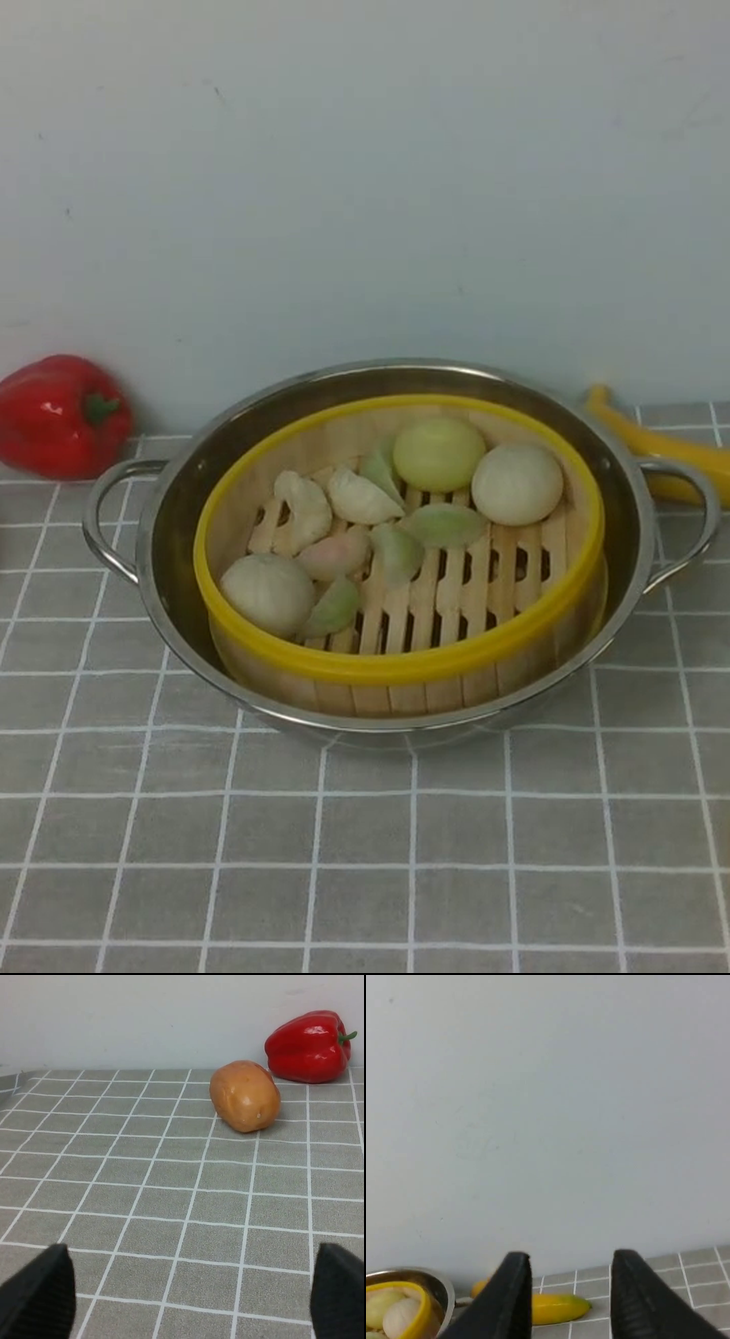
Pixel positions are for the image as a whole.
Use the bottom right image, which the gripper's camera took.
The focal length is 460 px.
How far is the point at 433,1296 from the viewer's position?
1.898ft

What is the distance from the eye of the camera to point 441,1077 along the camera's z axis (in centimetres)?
56.6

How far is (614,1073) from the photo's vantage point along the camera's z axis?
21.46 inches

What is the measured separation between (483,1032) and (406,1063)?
0.339ft

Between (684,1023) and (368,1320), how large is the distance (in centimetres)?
51.3

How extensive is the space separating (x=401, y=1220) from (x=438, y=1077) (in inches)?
8.68

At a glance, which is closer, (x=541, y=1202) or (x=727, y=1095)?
(x=727, y=1095)

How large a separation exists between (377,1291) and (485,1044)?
13.60 inches

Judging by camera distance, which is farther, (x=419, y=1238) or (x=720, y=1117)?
(x=419, y=1238)

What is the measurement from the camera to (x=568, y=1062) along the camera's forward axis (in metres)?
0.545

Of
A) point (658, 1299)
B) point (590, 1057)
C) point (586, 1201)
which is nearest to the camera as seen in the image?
point (658, 1299)

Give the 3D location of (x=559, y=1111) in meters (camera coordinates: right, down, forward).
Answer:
(0.015, -0.056, 0.569)

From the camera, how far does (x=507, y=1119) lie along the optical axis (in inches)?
22.82

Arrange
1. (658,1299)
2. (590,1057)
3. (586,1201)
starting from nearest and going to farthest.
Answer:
1. (658,1299)
2. (590,1057)
3. (586,1201)

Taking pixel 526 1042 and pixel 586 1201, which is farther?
pixel 586 1201

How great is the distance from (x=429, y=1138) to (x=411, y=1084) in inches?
2.86

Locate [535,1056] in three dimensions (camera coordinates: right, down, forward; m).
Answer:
(-0.015, -0.119, 0.546)

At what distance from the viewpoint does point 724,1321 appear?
488mm

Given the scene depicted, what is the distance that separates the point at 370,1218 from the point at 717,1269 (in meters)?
0.475

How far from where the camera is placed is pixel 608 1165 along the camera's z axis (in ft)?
1.942

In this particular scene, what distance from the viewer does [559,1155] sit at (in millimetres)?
592

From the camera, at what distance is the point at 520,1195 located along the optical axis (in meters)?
0.621

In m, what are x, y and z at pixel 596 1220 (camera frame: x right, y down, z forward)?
(0.067, 0.086, 0.625)
